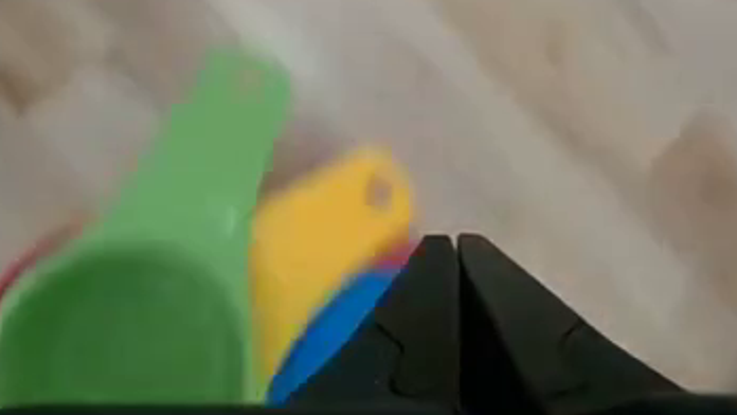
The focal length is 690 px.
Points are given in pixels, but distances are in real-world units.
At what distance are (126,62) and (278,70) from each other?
0.187 feet

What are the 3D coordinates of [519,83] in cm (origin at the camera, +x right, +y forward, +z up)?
(6.5, 29.4, 5.4)

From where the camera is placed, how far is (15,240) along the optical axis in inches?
9.74

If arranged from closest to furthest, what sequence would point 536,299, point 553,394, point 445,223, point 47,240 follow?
point 553,394
point 536,299
point 47,240
point 445,223

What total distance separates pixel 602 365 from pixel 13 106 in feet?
0.792

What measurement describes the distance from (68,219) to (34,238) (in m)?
0.013

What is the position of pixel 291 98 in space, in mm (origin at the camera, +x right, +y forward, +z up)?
(-30, 270, 43)

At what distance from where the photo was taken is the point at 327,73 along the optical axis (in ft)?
0.904

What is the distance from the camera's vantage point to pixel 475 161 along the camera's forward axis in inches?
11.33

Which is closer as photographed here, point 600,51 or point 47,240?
point 47,240

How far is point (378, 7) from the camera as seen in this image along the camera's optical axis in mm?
282

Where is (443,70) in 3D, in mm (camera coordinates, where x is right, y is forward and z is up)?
(32, 287, 57)

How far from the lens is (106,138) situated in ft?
0.839

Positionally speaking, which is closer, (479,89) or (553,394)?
(553,394)

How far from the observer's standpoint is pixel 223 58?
0.872 ft

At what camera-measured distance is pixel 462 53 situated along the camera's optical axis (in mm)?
289

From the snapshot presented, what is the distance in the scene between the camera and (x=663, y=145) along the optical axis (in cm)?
30.8

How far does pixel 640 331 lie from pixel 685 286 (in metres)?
0.030

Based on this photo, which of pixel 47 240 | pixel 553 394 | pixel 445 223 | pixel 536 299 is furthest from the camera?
pixel 445 223

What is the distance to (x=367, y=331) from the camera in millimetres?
74

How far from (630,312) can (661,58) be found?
0.382ft

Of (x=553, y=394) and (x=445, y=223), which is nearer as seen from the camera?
(x=553, y=394)

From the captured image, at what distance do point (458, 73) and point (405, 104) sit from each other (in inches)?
1.08
